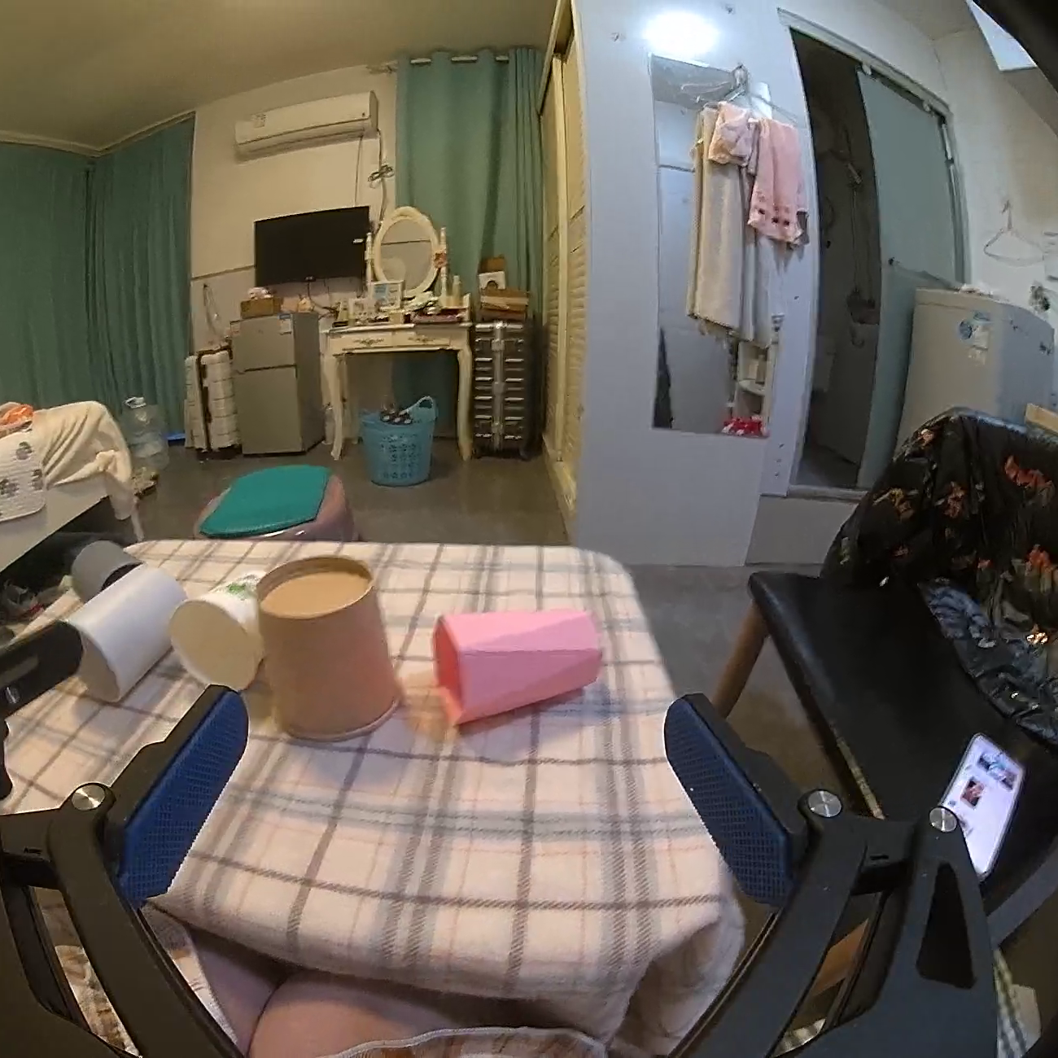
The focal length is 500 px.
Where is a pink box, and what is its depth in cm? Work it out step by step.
Location: (497, 662)
Edges: (506, 612), (529, 704)
Apparent size = √((529 − 506)² + (704 − 612)²) = 95 px
True size ≈ 5.7 cm
Depth = focal length × true size / apparent size = 500 × 5.7 / 95 = 30.0 cm
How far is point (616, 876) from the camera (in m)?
0.194
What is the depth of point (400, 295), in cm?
251.9
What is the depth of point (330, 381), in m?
2.497
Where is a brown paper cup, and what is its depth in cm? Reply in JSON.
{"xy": [330, 670], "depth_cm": 26.7}
